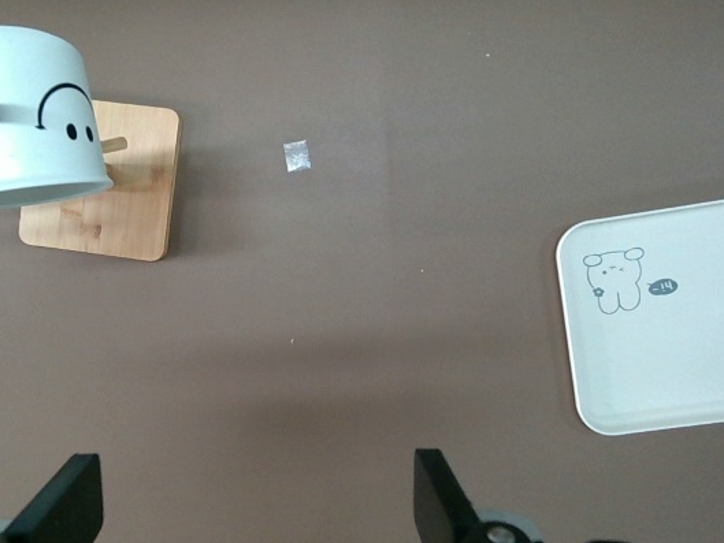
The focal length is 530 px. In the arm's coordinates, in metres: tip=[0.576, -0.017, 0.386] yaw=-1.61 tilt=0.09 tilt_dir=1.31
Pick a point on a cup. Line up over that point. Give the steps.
Cup: at (14, 134)
Spot straight below the gripper: (317, 296)
Error right in the image ≈ -0.145 m
Error up in the image ≈ 0.124 m
Image right, in the arm's axes = (cos(yaw), sin(yaw)) = (cos(-1.61), sin(-1.61)) = (-0.039, -0.999)
Image up, in the arm's axes = (-sin(yaw), cos(yaw)) = (0.999, -0.039)
Move = error right × image right + error up × image up = -0.145 × (-0.039, -0.999) + 0.124 × (0.999, -0.039) = (0.130, 0.140) m
Goal = tip + move = (0.576, -0.017) + (0.130, 0.140) = (0.706, 0.123) m
Distance to move = √(0.130² + 0.140²) = 0.191 m
Already lined up (within 0.02 m)? 0.191 ≥ 0.02, so no
